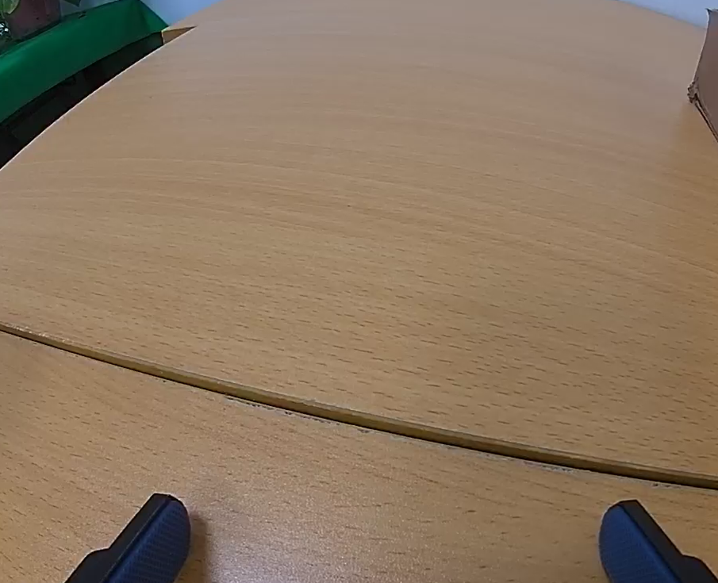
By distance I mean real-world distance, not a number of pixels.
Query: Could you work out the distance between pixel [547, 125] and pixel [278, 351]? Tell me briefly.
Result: Around 7.2 inches.
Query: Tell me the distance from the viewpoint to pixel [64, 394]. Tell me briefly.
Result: Estimated at 5.2 inches.
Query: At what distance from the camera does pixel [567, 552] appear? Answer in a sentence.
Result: The camera is 3.7 inches from pixel [567, 552].
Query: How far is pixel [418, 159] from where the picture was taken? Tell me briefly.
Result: Looks like 8.1 inches.
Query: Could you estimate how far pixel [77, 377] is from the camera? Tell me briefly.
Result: 5.3 inches.
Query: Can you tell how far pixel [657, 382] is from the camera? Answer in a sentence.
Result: Its depth is about 4.8 inches.
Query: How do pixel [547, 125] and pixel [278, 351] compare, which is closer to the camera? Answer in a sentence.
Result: That's pixel [278, 351].
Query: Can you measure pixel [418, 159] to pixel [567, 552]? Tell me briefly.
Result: approx 6.5 inches
